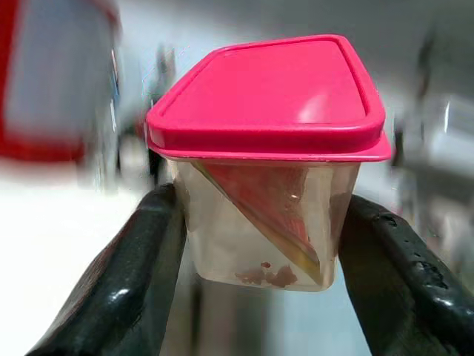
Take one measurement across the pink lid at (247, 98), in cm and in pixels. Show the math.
Actual size ≈ 6.0 cm
Edge pixels: (162, 98), (378, 98)
Size in pixels = 378 - 162 = 216 px
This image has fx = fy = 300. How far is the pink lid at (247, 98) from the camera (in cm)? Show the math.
Distance = focal length · actual size / size in pixels = 300 · 6.0 / 216 = 8.3 cm
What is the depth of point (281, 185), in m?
0.08
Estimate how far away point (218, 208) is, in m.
0.09
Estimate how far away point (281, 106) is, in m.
0.08
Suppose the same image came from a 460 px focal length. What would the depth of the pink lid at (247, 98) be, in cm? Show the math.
Distance = focal length · actual size / size in pixels = 460 · 6.0 / 216 = 12.8 cm
